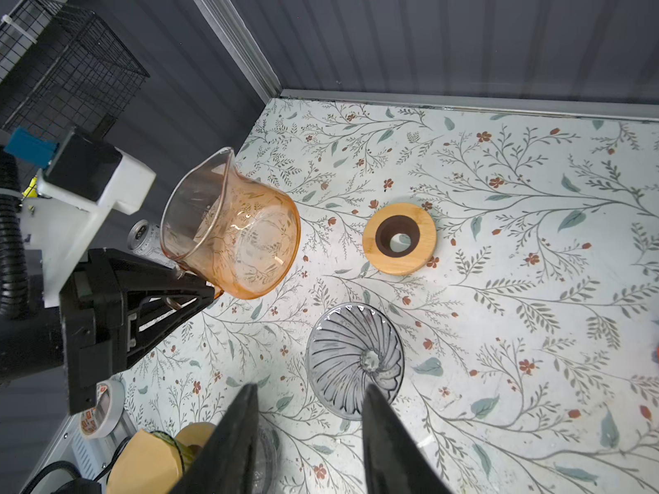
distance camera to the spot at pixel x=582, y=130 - 372 mm.
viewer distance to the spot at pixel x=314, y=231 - 484 mm.
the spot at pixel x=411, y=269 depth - 369 mm.
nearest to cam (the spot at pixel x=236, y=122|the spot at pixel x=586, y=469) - The spot at pixel x=586, y=469.
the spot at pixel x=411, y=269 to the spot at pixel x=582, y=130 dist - 271 mm.
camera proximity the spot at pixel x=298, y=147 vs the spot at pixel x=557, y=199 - The spot at pixel x=557, y=199.
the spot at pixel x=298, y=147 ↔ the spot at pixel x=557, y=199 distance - 430 mm.
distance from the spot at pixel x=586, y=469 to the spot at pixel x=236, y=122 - 772 mm.
